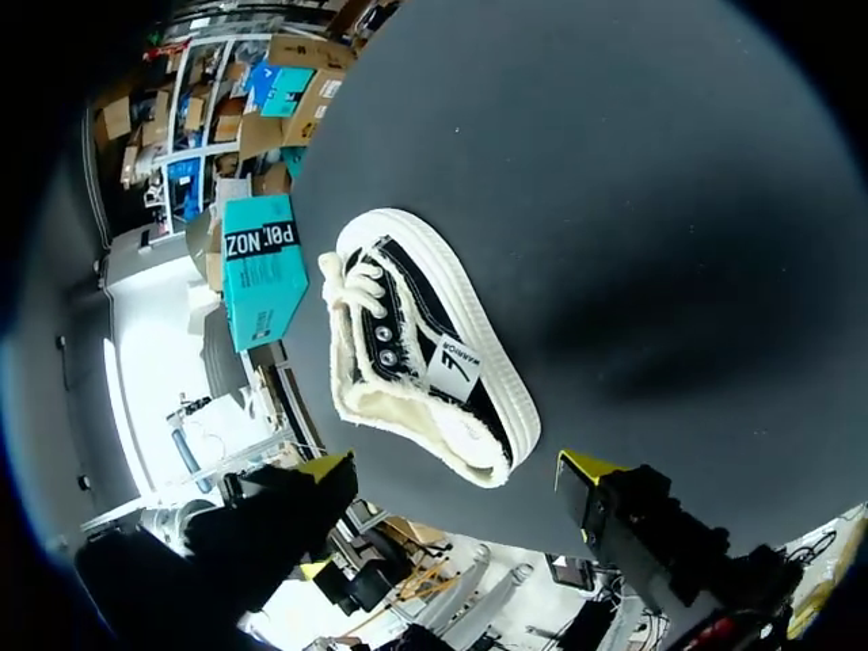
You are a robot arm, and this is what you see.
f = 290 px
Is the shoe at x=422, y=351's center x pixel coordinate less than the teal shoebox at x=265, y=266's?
no
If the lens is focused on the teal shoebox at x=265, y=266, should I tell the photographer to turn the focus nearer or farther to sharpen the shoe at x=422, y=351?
nearer
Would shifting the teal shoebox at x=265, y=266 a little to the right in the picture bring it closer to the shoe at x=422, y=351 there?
yes
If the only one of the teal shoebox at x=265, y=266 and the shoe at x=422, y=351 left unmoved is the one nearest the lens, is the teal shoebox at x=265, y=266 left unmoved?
no
